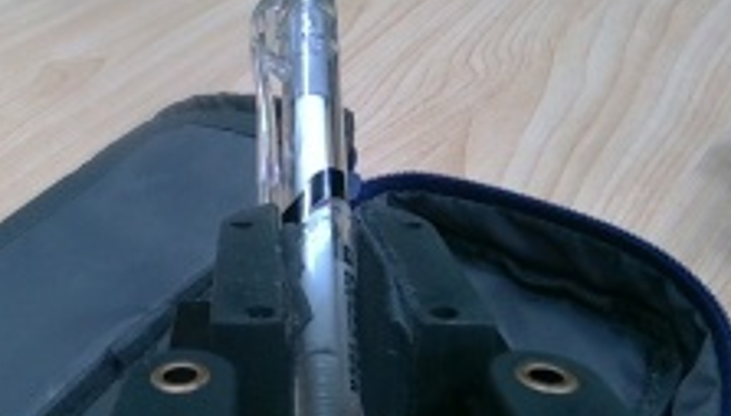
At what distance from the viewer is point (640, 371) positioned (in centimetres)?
22.0

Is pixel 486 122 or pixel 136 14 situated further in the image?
pixel 136 14

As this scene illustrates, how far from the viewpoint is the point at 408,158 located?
1.008 feet

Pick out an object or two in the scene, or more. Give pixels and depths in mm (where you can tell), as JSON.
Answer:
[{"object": "clear pen", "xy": [299, 80]}, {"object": "unzipped grey pencil case", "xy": [50, 263], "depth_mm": 215}]

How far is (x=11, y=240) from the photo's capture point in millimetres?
227

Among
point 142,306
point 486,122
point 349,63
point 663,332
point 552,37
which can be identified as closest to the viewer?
point 142,306

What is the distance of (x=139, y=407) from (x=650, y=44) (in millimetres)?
382

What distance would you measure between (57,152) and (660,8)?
331mm

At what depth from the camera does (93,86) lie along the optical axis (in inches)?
12.52

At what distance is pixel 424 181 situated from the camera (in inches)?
9.34

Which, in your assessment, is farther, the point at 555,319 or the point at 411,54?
the point at 411,54

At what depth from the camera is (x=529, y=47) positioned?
380 millimetres

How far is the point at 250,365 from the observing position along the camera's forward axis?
75 millimetres

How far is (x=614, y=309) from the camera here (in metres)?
0.235

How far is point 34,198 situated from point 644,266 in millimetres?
208

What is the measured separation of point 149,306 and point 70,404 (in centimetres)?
3.5

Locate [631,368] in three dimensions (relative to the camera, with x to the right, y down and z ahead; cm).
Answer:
(7.6, 4.7, 22.1)

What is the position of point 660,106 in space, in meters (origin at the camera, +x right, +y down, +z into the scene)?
(0.133, -0.047, 0.354)
